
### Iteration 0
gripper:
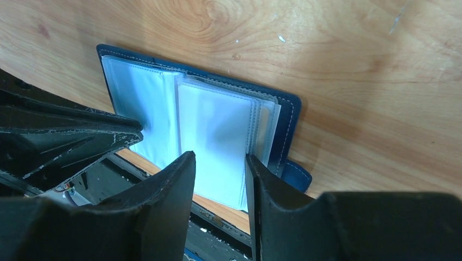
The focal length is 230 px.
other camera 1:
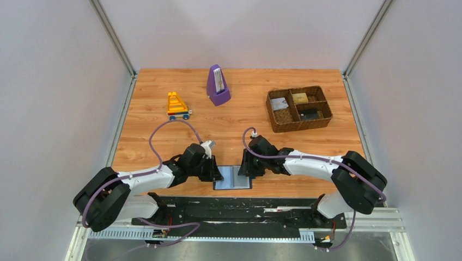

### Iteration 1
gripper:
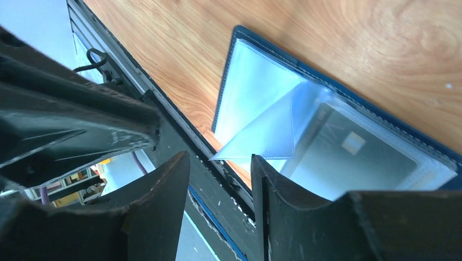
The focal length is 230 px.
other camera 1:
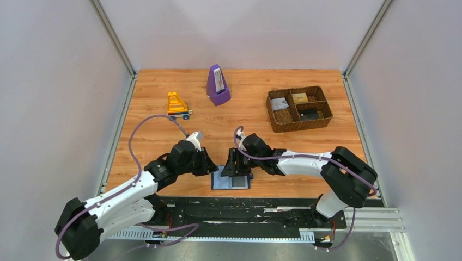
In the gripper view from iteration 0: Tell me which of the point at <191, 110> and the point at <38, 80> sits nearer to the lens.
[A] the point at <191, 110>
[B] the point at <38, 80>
[A] the point at <191, 110>
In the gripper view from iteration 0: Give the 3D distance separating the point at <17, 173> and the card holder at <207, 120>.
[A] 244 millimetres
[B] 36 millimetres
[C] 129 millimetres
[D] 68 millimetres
[C] 129 millimetres
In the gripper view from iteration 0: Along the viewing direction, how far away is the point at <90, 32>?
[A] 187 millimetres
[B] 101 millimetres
[A] 187 millimetres
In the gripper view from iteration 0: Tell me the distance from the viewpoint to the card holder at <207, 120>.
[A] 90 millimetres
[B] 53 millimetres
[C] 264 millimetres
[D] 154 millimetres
[D] 154 millimetres
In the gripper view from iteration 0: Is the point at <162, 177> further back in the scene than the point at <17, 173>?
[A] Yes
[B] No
[B] No
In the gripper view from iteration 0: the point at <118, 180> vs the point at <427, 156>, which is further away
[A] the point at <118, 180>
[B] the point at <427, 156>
[A] the point at <118, 180>
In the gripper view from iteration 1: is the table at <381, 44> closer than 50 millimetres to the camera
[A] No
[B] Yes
[A] No
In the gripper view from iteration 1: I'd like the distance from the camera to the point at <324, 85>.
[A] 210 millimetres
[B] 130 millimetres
[B] 130 millimetres
